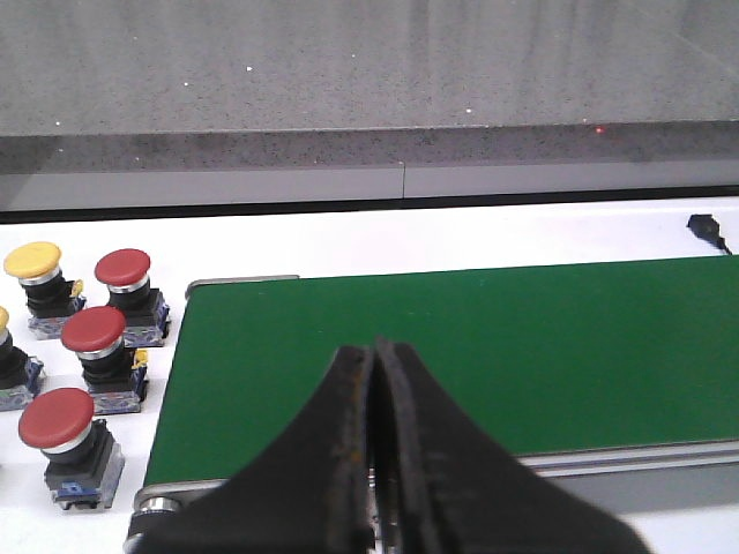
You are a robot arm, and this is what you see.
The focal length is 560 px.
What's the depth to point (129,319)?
approximately 427 mm
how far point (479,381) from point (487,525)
approximately 288 mm
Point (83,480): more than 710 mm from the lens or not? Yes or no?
no
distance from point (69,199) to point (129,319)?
approximately 218 mm
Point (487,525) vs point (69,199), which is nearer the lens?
point (487,525)
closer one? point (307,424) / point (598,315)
point (307,424)
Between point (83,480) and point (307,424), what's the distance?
approximately 310 mm
